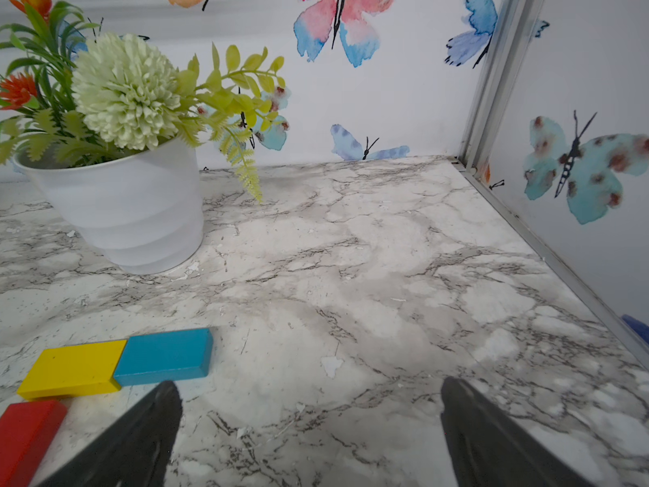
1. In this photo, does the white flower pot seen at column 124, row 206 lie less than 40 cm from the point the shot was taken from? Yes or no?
yes
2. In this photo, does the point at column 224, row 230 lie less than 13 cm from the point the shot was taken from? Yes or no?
no
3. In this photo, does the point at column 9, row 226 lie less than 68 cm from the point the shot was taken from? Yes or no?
yes
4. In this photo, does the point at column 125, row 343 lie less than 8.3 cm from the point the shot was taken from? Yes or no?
no
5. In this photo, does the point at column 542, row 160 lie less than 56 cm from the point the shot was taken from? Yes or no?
yes
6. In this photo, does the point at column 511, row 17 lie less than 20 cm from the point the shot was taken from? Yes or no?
no
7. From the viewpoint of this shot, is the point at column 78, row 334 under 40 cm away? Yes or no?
yes
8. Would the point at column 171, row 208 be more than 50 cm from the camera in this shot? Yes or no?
no
